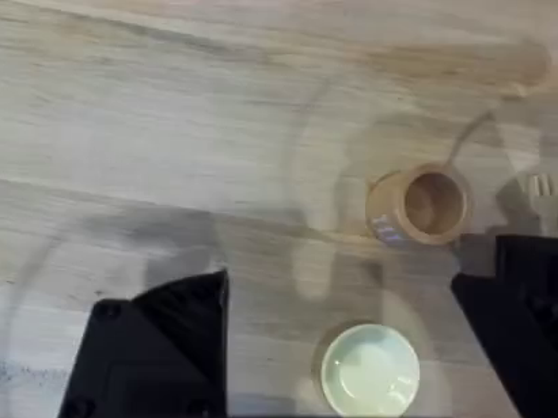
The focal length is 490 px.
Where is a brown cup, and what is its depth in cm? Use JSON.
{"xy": [417, 208], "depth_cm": 39.1}
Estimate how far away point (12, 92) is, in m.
0.38
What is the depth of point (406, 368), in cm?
39.1
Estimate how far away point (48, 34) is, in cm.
38.3
